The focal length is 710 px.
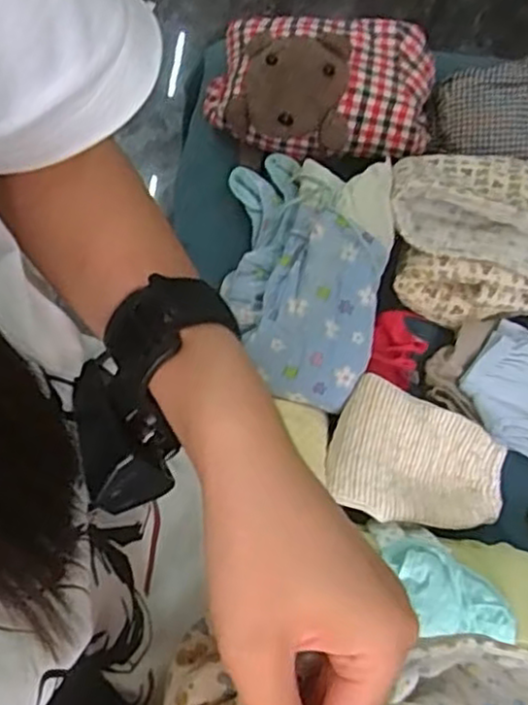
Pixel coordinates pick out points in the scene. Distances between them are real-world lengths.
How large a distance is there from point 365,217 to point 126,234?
52.1 centimetres

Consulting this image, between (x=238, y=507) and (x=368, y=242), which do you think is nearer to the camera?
(x=238, y=507)

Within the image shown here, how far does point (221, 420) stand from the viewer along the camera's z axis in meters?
0.24

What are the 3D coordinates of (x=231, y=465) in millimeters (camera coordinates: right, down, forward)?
(-11, 39, 240)

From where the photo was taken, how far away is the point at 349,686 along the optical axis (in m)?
0.23

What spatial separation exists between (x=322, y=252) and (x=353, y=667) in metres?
0.58

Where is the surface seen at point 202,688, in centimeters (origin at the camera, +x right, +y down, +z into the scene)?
(-2.3, 12.7, 26.2)

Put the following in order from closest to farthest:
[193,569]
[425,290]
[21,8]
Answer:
[21,8] → [193,569] → [425,290]

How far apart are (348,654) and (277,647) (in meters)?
0.02

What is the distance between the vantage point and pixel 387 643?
22.8 cm

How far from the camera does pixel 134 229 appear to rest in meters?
0.31

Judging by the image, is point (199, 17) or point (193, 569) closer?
point (193, 569)

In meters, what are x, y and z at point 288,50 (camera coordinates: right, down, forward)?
(0.030, -0.367, 0.871)

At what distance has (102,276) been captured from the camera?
298 mm

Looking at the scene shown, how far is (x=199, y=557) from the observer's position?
1.388ft

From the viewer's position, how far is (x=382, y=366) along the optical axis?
81.2 centimetres

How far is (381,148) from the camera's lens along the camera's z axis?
902 millimetres

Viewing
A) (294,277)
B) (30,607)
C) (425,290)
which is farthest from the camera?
(425,290)

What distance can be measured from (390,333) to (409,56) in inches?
14.25

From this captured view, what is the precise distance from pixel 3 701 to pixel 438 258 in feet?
2.33

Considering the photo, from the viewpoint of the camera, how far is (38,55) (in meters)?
0.23

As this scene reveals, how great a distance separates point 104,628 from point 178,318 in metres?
0.16

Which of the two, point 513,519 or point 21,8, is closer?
point 21,8
